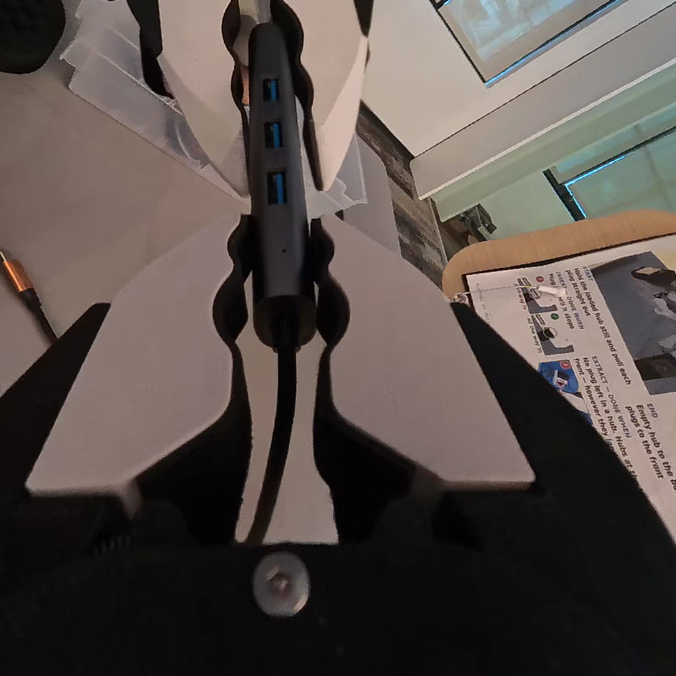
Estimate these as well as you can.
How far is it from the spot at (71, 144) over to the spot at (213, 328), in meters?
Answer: 0.337 m
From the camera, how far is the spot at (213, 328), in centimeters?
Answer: 8.8 cm
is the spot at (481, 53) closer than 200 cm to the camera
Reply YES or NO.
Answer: NO
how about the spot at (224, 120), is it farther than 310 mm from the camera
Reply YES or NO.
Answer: NO
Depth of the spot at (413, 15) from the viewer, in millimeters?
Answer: 2660 mm
